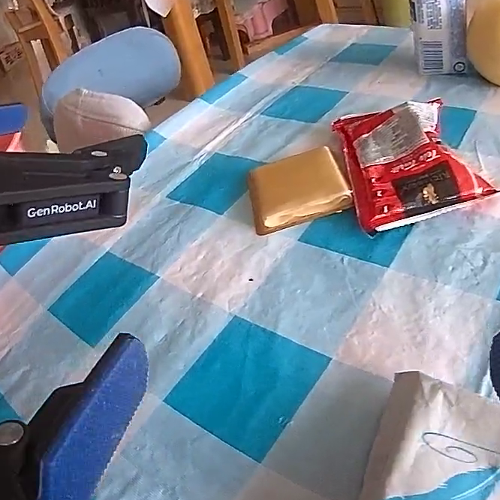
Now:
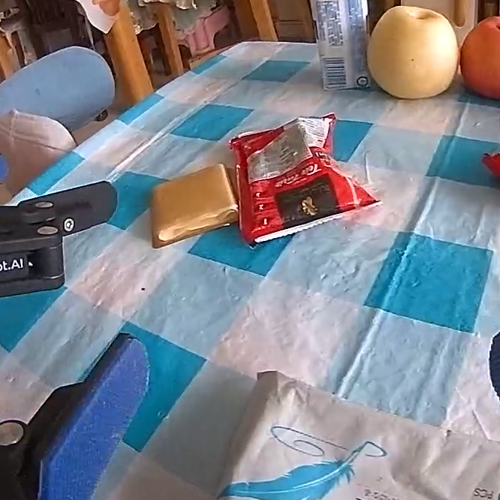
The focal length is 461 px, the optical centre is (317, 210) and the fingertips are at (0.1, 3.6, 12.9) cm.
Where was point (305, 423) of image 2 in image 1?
[456, 428]
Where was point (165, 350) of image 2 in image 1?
[283, 348]
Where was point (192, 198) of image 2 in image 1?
[298, 182]
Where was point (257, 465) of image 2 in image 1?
[411, 477]
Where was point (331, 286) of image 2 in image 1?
[460, 279]
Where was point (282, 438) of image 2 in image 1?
[434, 445]
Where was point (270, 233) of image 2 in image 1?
[391, 221]
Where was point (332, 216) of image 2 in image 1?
[454, 205]
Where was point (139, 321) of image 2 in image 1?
[249, 316]
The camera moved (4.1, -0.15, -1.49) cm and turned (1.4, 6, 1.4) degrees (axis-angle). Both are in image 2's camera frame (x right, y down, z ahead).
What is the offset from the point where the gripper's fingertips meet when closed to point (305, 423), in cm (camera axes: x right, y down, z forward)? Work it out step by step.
In image 1: (456, 428)
Lens distortion: too large to triangulate
Estimated depth ≈ 16.3 cm
Right of the camera ≈ -0.5 cm
Down from the camera ≈ 8.2 cm
From the fingertips = (right, down, depth) − fingertips = (-0.5, 8.2, 16.3) − (0.1, 3.6, 12.9) = (-0.6, 4.6, 3.4) cm
If I closed now, would that point be between the fingertips? no
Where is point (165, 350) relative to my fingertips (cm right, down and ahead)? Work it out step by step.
In image 1: (283, 348)
Lens distortion: too large to triangulate
Estimated depth ≈ 21.3 cm
Right of the camera ≈ -7.6 cm
Down from the camera ≈ 7.0 cm
From the fingertips = (right, down, depth) − fingertips = (-7.6, 7.0, 21.3) − (0.1, 3.6, 12.9) = (-7.7, 3.4, 8.4) cm
If I closed now, would that point be between the fingertips? no
